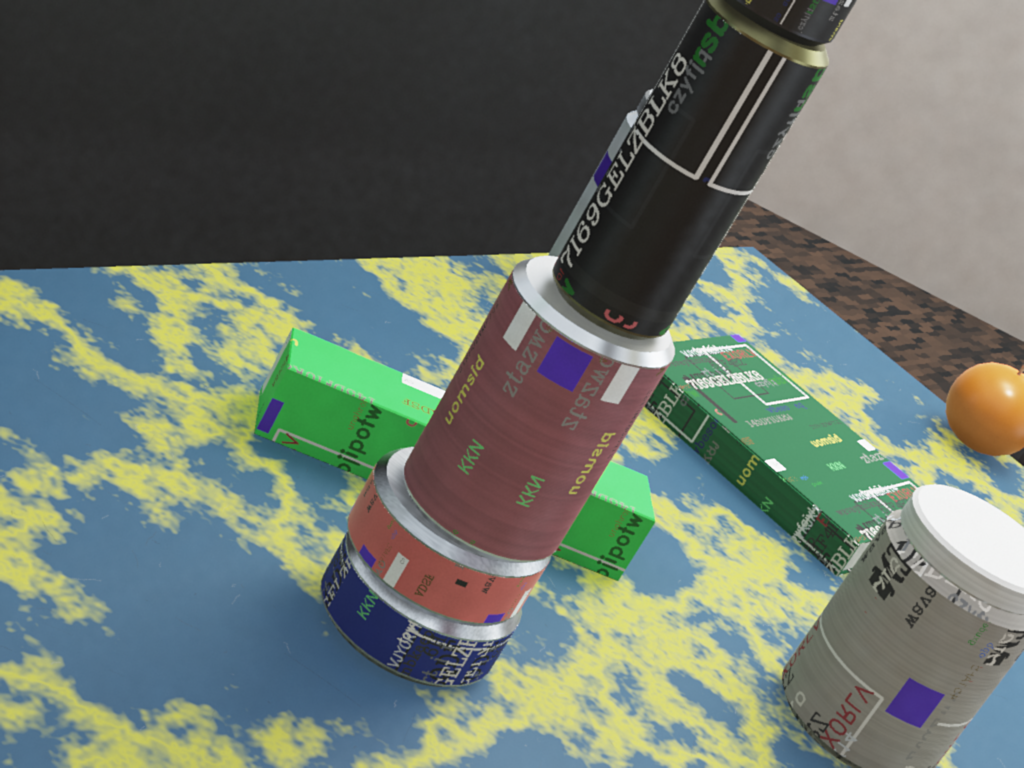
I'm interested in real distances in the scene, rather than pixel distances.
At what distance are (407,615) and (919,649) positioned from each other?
25.4 centimetres

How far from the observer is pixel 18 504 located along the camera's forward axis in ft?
2.752

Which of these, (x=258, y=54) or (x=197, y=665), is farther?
(x=258, y=54)

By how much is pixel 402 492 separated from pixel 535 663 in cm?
12.5

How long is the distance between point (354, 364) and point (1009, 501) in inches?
22.47

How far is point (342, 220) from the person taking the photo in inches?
56.53

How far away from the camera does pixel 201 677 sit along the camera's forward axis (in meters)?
0.801

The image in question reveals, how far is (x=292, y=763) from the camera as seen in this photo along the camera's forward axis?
2.573 feet

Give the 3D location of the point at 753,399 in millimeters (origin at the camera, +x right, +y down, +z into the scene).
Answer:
(147, 9, 1244)

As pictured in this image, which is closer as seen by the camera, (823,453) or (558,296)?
(558,296)

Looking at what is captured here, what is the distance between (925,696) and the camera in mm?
956

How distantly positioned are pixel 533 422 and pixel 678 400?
1.344 feet

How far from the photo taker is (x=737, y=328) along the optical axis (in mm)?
1404

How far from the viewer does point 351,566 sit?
0.863 m

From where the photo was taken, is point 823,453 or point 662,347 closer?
point 662,347

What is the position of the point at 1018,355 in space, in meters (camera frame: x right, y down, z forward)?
(1.135, -0.064, 4.564)

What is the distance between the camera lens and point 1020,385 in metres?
1.397
